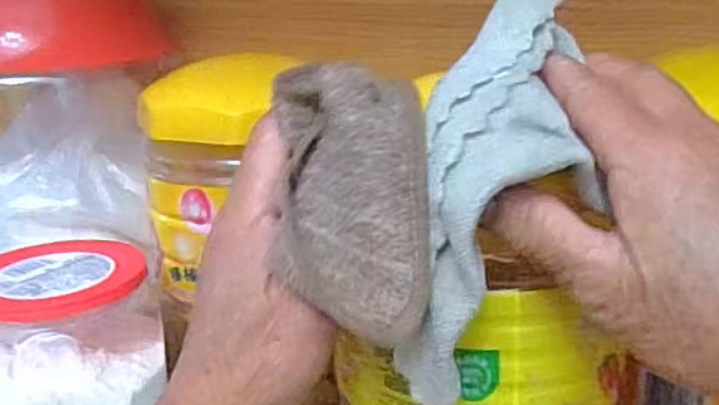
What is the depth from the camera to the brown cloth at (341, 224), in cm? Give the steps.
Opposite edges: (356, 64), (361, 338)
Physical size across the view ≈ 10.6 cm
Size in pixels = √((361 − 356)² + (338 − 64)²) = 274 px
Focal length ≈ 720 px
Distance from the camera = focal length × physical size ÷ size in pixels = 720 × 10.6 ÷ 274 = 27.9 cm
